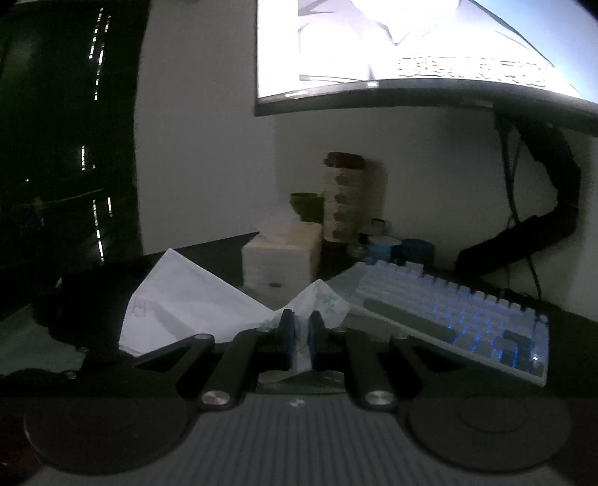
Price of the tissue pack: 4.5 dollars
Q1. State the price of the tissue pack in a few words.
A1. 4.5 dollars

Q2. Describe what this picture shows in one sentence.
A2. A dark gripper holds a piece of white cloth or paper over a dim desk with a lit keyboard, a tissue box, a tall cup and a monitor on an arm.

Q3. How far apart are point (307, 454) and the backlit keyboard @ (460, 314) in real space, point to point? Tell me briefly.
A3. Approximately 0.309 m.

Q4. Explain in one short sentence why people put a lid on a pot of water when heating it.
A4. A lid traps heat so the water boils faster.

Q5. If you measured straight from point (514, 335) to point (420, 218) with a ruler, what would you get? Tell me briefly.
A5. Roughly 0.316 m.

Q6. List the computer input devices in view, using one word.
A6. Keyboard

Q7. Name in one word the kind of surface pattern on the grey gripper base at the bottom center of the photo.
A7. Ridged

